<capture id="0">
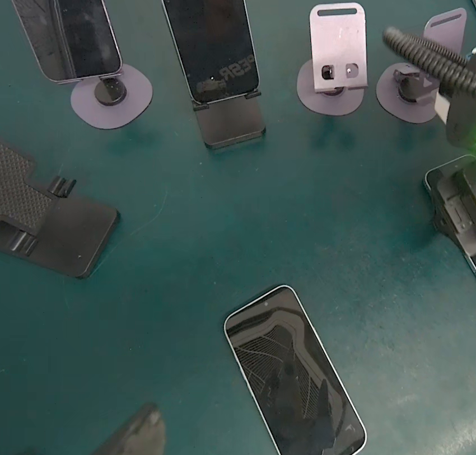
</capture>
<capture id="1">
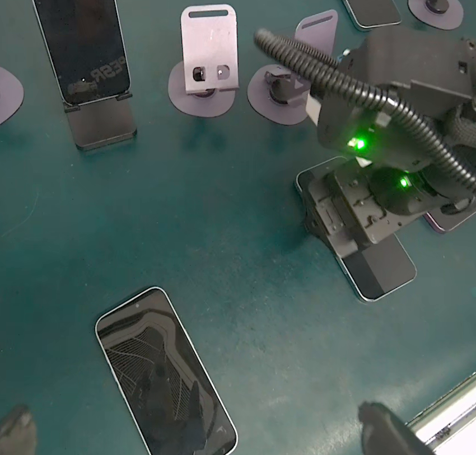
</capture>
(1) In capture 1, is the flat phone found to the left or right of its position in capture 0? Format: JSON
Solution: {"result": "left"}
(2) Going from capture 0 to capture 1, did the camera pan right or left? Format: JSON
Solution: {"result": "right"}
